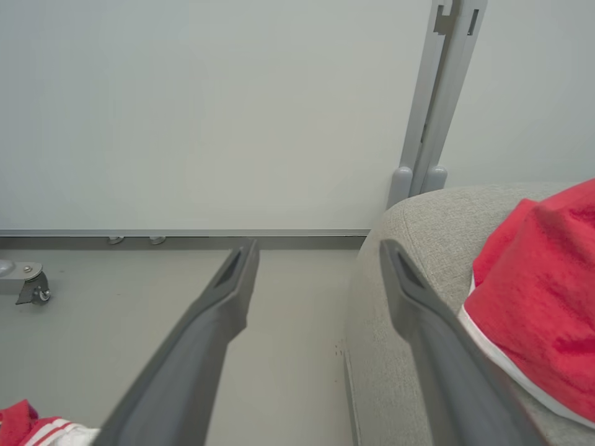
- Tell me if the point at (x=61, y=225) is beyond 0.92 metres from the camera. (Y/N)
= N.
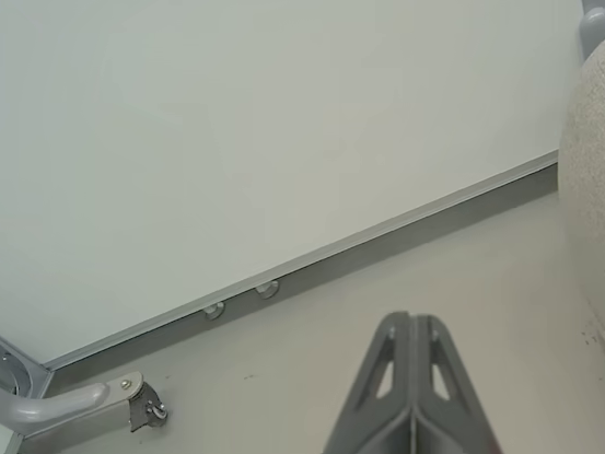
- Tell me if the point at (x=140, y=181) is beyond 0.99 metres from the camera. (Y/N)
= N.
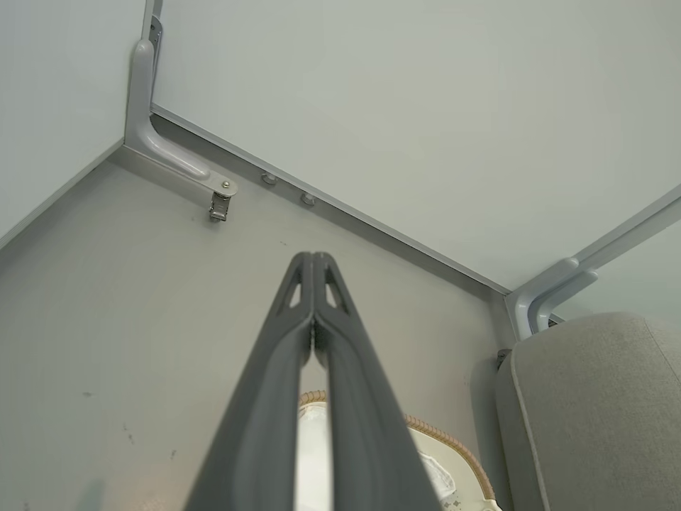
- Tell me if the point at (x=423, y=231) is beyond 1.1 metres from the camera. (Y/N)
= N.
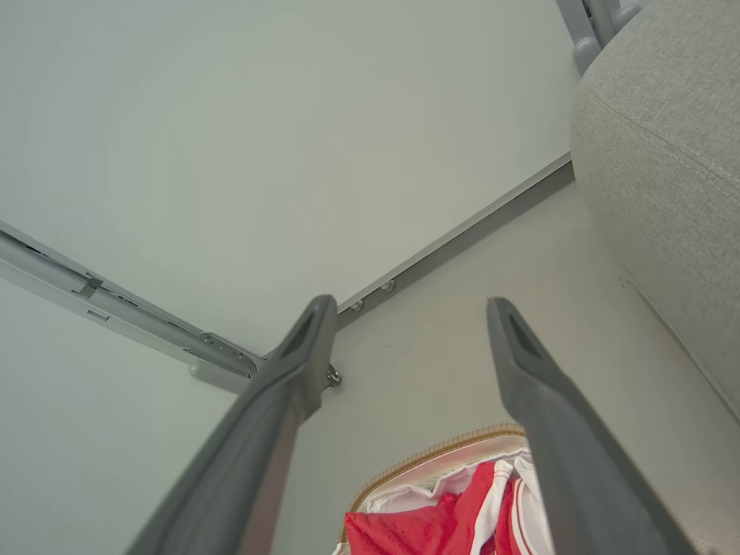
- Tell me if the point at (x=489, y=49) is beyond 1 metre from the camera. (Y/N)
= N.
